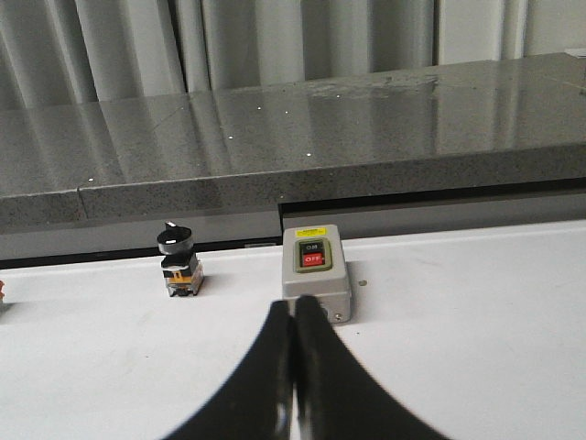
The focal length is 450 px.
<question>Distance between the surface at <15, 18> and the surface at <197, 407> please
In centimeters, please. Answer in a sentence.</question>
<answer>The distance from the surface at <15, 18> to the surface at <197, 407> is 108.1 centimeters.</answer>
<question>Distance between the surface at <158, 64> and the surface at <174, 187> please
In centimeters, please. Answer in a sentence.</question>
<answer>The distance from the surface at <158, 64> to the surface at <174, 187> is 66.0 centimeters.</answer>
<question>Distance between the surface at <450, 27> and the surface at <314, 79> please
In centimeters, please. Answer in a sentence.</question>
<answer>The distance from the surface at <450, 27> to the surface at <314, 79> is 32.8 centimeters.</answer>
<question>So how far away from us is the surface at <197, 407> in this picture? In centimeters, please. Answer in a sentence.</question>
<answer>The surface at <197, 407> is at a depth of 33.4 centimeters.</answer>
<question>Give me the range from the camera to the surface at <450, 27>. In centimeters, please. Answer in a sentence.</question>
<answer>Looking through the camera, the surface at <450, 27> is about 102.9 centimeters away.</answer>
